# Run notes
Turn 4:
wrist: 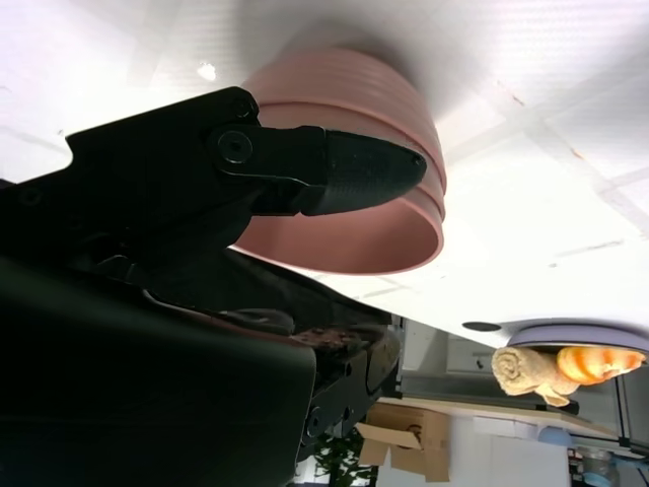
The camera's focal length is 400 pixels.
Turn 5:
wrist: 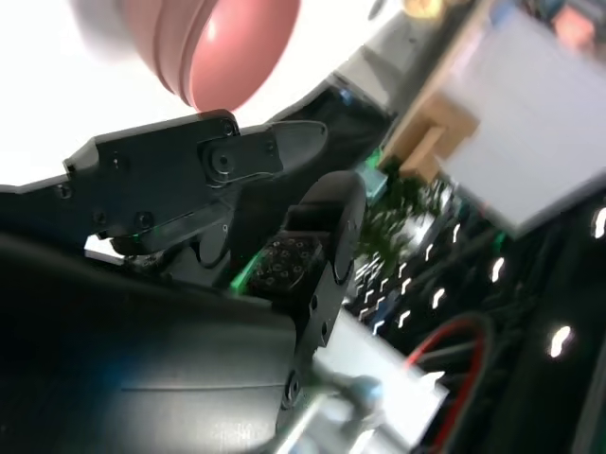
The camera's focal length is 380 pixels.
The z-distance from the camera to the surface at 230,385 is 7.4 cm.
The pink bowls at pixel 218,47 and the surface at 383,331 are 546.4 cm apart.
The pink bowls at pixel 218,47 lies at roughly 32.7 cm from the camera.
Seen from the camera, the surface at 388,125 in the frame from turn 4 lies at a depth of 14.4 cm.
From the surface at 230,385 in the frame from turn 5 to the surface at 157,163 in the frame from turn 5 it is 4.9 cm.
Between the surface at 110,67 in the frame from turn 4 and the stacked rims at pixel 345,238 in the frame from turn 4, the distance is 17.2 cm.
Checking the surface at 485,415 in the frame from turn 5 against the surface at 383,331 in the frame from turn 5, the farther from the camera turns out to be the surface at 383,331 in the frame from turn 5.
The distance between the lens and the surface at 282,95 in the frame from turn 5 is 59.2 cm.
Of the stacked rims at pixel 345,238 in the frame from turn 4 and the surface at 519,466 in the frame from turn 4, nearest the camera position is the stacked rims at pixel 345,238 in the frame from turn 4.
